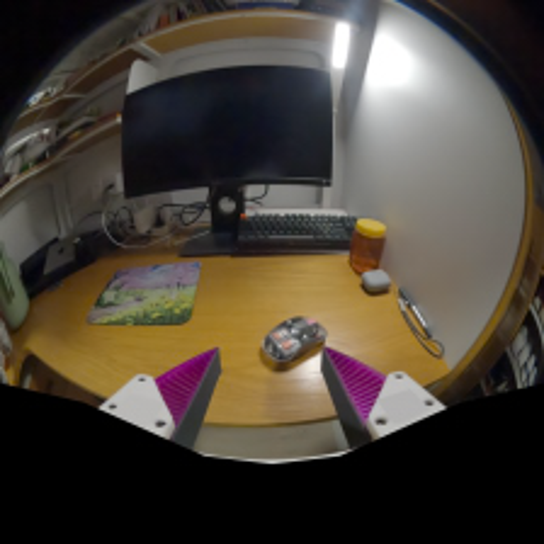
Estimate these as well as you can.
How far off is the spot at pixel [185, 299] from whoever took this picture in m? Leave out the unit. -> 0.399
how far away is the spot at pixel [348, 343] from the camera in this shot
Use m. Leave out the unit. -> 0.315
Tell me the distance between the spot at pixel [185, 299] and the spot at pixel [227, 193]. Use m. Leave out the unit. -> 0.343
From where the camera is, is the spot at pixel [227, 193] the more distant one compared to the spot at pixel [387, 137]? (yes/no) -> yes
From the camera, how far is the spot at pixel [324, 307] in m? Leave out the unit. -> 0.391
